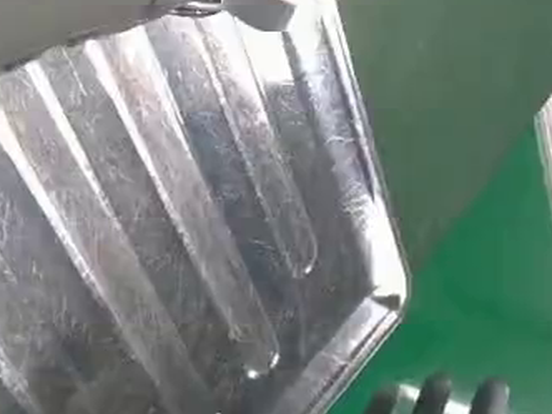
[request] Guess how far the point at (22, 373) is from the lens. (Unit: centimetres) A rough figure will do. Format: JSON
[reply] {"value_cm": 24}
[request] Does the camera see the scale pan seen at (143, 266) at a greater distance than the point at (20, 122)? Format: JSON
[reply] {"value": true}
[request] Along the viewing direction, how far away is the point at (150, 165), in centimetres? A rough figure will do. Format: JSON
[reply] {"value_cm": 27}
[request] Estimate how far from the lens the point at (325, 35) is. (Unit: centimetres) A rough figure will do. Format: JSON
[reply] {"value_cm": 31}
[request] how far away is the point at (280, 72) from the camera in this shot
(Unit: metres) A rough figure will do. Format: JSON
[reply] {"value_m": 0.31}
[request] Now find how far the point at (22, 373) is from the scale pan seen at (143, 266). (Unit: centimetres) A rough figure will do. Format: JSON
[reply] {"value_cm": 6}
